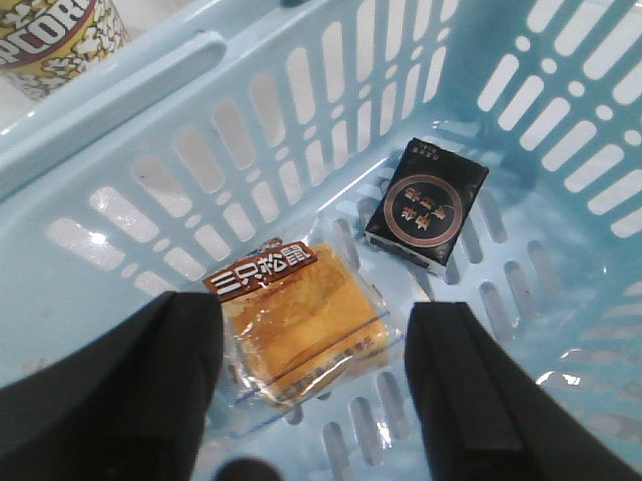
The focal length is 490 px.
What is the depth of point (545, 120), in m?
0.297
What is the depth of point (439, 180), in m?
0.313
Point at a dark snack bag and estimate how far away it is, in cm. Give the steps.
Position in the image: (419, 215)
Opposite edges: (402, 254), (449, 151)
Span in the image = sqrt((449 - 402)^2 + (254 - 151)^2) = 113 px
Real span ≈ 7.5 cm
Distance from the camera = focal length * real span / span in the image = 490 * 7.5 / 113 = 32.5 cm
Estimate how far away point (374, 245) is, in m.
0.322
